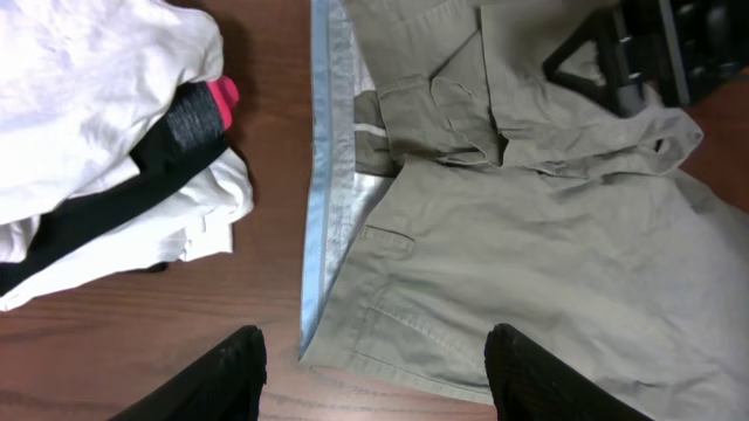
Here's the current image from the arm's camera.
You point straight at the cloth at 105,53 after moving 0.171 meters to the left and 0.057 meters up.
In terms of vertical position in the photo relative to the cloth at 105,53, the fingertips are further down.
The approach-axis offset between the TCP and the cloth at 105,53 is 0.185 meters.
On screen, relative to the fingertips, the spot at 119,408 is lower.
